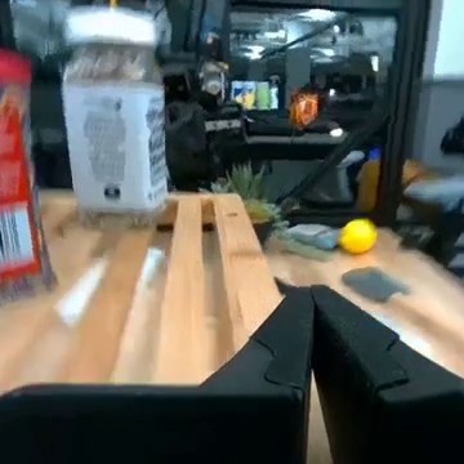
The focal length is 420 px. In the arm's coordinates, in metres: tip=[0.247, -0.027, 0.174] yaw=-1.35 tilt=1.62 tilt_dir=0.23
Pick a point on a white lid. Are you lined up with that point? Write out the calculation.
White lid: pixel (96, 23)
Spot straight below the gripper: below the image
Gap right in the image ≈ -0.099 m
Gap up in the image ≈ 0.124 m
Image right, in the arm's axes = (cos(yaw), sin(yaw)) = (cos(-1.35), sin(-1.35)) = (0.219, -0.976)
Image up, in the arm's axes = (-sin(yaw), cos(yaw)) = (0.976, 0.219)
Move = gap right * image right + gap up * image up = -0.099 * (0.219, -0.976) + 0.124 * (0.976, 0.219) = (0.099, 0.124) m
New position = tip + move = (0.247, -0.027) + (0.099, 0.124) = (0.346, 0.097) m
Length of the move = sqrt(0.099^2 + 0.124^2) = 0.159 m
Lined up (within 0.02 m)? 0.159 >= 0.02, so no
